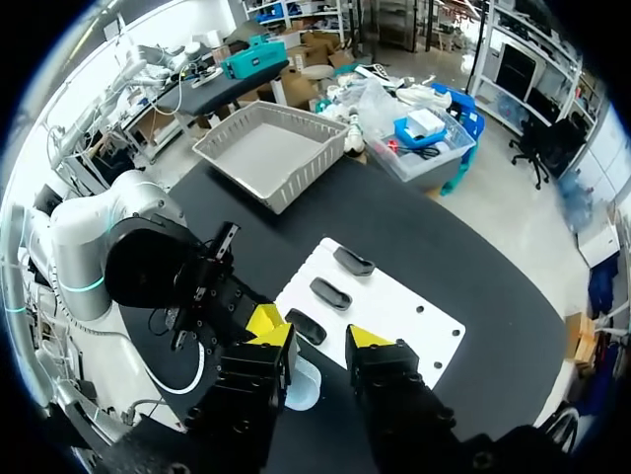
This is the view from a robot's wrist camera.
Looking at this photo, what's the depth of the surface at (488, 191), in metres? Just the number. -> 1.231
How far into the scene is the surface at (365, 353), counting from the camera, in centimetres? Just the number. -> 9.0
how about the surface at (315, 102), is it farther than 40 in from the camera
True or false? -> true
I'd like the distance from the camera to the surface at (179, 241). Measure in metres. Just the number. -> 0.139
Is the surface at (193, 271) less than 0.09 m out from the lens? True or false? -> false
